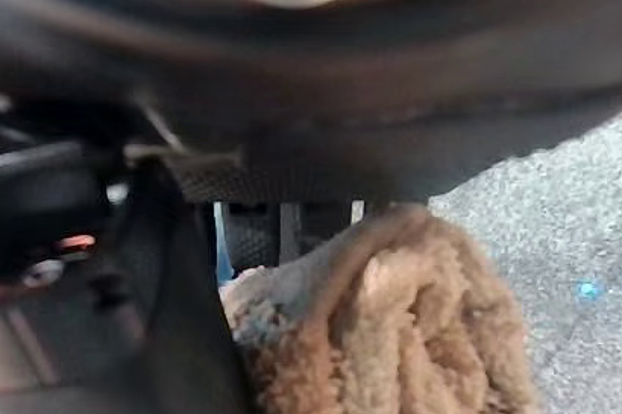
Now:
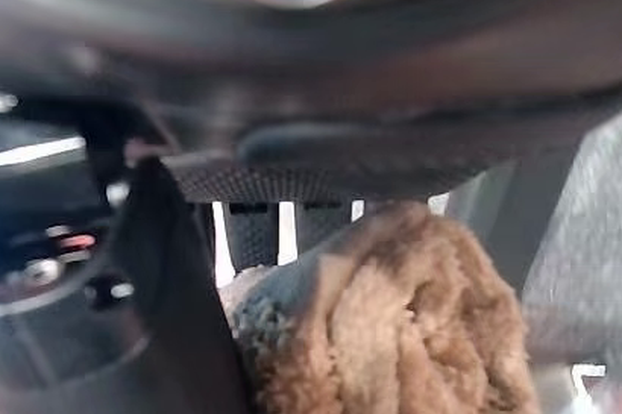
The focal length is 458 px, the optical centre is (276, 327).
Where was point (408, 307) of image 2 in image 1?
moved
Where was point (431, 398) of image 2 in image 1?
moved
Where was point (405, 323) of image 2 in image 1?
moved
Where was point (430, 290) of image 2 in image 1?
moved
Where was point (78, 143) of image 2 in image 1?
moved
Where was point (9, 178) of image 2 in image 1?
on the gripper
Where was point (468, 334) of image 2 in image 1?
moved
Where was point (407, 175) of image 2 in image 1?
on the gripper
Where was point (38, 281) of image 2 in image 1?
on the gripper
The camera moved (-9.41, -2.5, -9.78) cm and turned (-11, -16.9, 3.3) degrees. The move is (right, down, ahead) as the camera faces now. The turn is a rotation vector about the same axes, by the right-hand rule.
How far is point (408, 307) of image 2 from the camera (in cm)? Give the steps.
Match in image 1: it moved, so can't triangulate
Estimated depth ~ 8.4 cm
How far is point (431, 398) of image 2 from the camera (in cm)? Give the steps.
Match in image 1: it moved, so can't triangulate
Estimated depth ~ 8.5 cm
